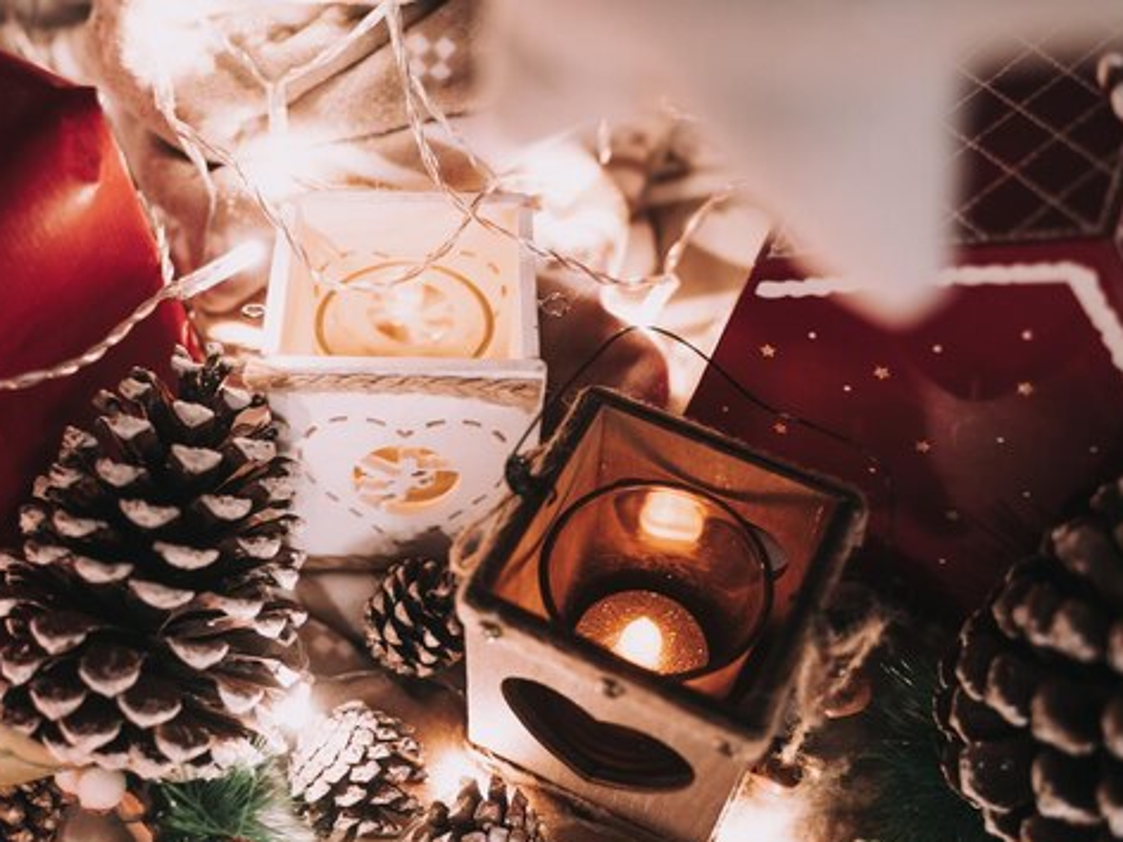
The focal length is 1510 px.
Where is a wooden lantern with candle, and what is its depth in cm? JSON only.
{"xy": [648, 617], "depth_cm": 39.5}
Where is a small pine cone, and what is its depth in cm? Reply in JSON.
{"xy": [151, 586], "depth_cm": 34.2}
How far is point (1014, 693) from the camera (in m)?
0.33
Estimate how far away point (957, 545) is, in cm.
40.6
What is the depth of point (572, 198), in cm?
42.2
